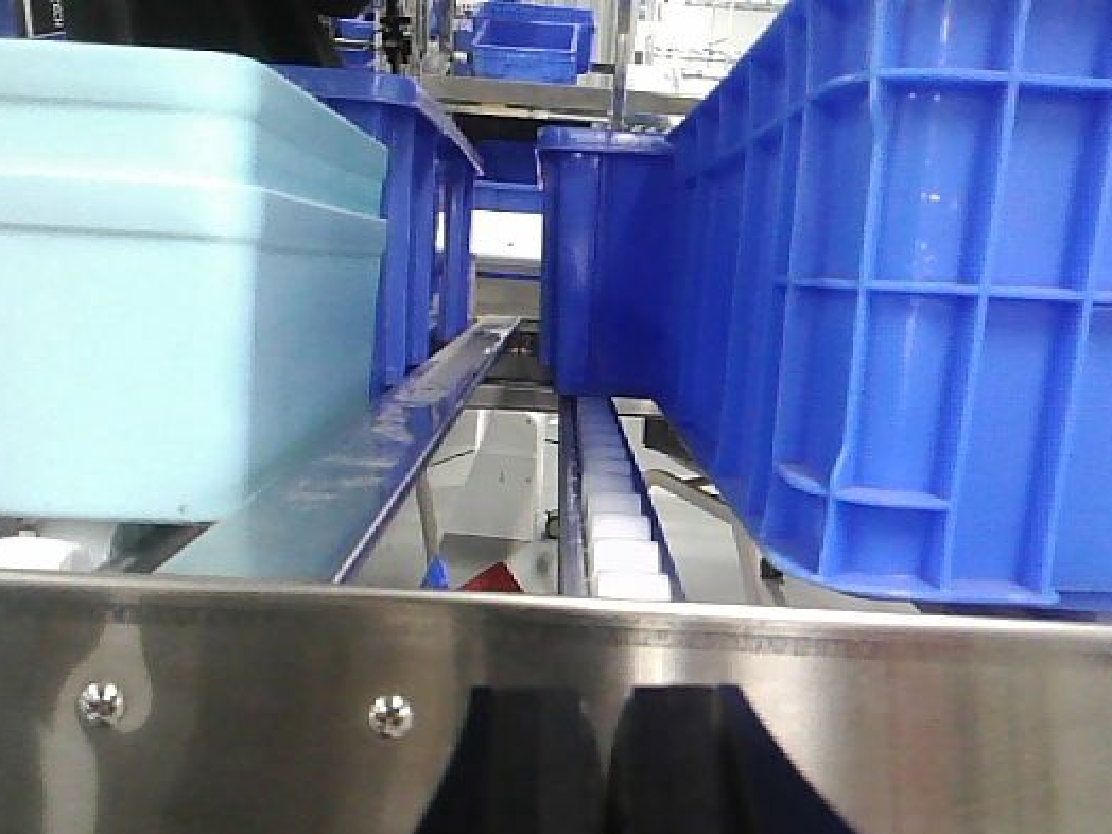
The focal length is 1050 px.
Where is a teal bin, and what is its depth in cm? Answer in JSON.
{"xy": [136, 274], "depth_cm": 28.5}
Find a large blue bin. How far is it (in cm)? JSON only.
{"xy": [981, 319], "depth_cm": 25.6}
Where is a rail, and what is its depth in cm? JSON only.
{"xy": [939, 743], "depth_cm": 22.8}
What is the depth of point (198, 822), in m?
0.22
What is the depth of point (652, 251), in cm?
66.3
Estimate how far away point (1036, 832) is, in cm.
22.5
